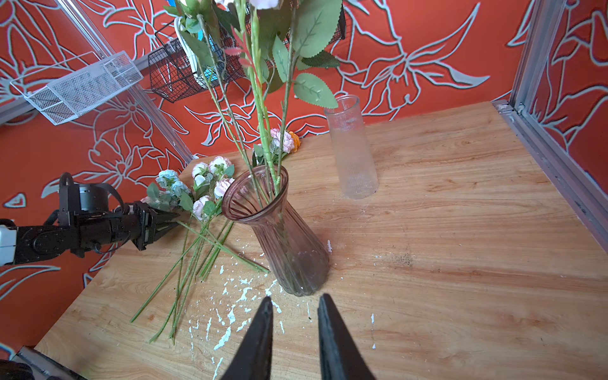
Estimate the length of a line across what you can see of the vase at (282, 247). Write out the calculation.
True span ≈ 21.8 cm
Opposite edges: (245, 172), (306, 295)
Span in the image = √((306 - 245)² + (295 - 172)²) = 137 px
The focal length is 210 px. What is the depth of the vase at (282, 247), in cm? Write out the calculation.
Depth = focal length × true span / span in the image = 210 × 21.8 / 137 = 33.4 cm
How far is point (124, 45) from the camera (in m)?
0.740
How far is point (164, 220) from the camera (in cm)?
56.2
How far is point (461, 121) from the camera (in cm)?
54.2
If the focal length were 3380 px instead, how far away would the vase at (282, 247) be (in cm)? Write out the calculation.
Depth = focal length × true span / span in the image = 3380 × 21.8 / 137 = 537.8 cm
